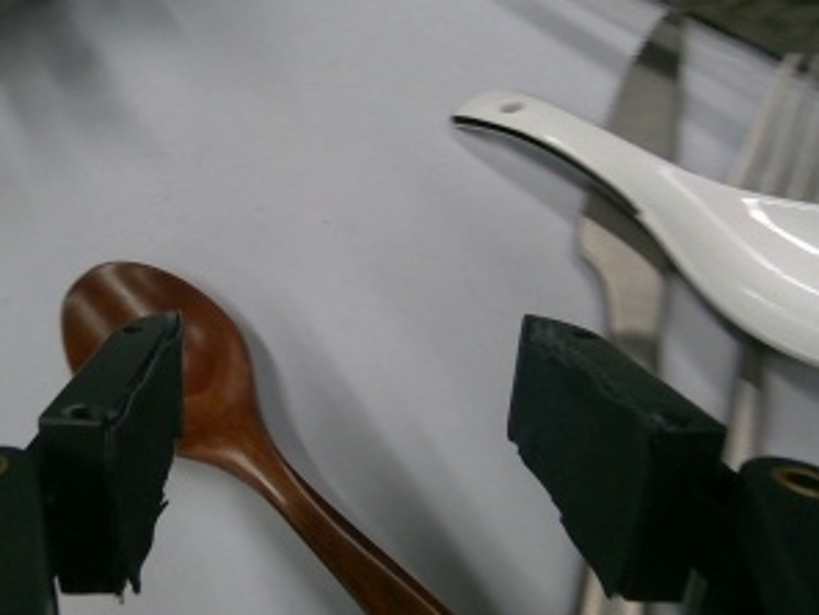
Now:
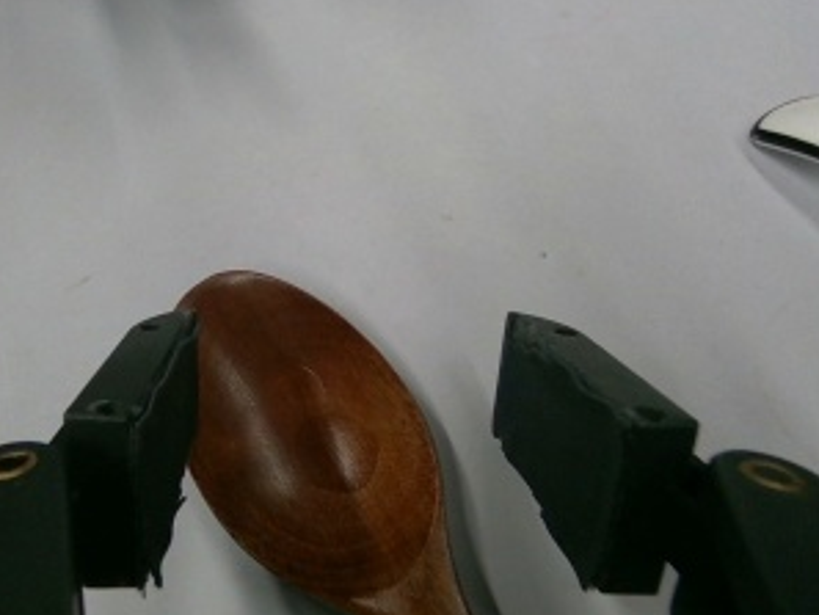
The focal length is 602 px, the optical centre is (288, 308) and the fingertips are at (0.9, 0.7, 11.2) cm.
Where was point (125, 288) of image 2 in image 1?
[37, 302]
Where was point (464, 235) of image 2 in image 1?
[275, 219]
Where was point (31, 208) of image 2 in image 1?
out of view
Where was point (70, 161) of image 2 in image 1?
out of view
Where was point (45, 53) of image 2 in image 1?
out of view
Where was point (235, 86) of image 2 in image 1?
[112, 144]
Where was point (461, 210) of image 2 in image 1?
[271, 203]
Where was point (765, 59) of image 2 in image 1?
[458, 71]
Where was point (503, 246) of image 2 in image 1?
[301, 222]
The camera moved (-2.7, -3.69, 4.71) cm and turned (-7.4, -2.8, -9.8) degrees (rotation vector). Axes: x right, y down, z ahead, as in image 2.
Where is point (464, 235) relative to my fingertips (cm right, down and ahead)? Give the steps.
Same point in image 1: (275, 219)
Lens distortion: small
Without the rotation = (275, 219) rotated by (7.4, 2.8, 9.8) degrees = (327, 139)
Shift in x = 327 − 464 = -137 px
Pixels from centre = 327 − 288 = 39 px
Depth = (focal length × move right − pixels from centre × move ahead) ÷ shift = (602 × (-2.7) − 39 × 4.71) ÷ (-137) = (-1625.4 − 183.69) ÷ (-137) = -1809.09 ÷ (-137) = 13.2 cm
Right of the camera = (x − centre x) × depth ÷ focal length = (464 − 288) × 13.2 ÷ 602 = 3.9 cm
Down from the camera = (y − centre y) × depth ÷ focal length = (235 − 308) × 13.2 ÷ 602 = -1.6 cm
From the fingertips = (right, down, depth) − fingertips = (3.9, -1.6, 13.2) − (0.9, 0.7, 11.2) = (3.0, -2.3, 2.0) cm
Between the fingers? no
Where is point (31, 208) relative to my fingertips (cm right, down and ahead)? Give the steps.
Same point in image 1: out of view, so can't triangulate
Estimated depth ≈ 16.0 cm
Right of the camera = (x − centre x) × depth ÷ focal length = (31 − 288) × 16.0 ÷ 602 = -6.8 cm
Down from the camera = (y − centre y) × depth ÷ focal length = (208 − 308) × 16.0 ÷ 602 = -2.7 cm
From the fingertips = (right, down, depth) − fingertips = (-6.8, -2.7, 16.0) − (0.9, 0.7, 11.2) = (-7.7, -3.4, 4.8) cm
Between the fingers? no
